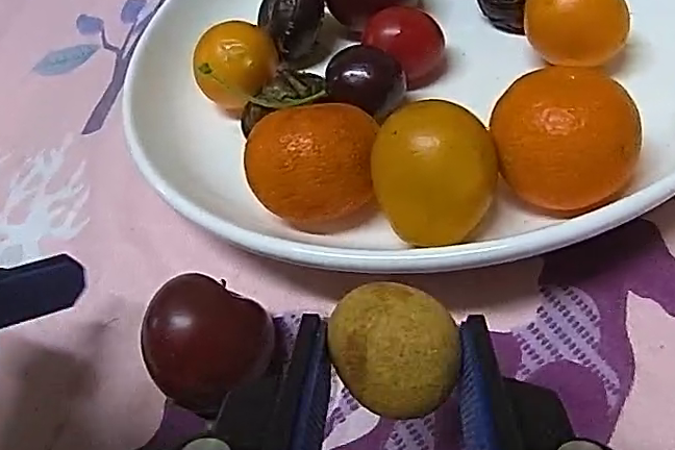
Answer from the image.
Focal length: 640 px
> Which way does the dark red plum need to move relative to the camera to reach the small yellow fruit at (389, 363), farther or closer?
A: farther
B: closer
B
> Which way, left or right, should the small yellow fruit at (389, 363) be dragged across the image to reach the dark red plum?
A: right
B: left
B
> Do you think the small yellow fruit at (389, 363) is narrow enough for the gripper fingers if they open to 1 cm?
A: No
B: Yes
A
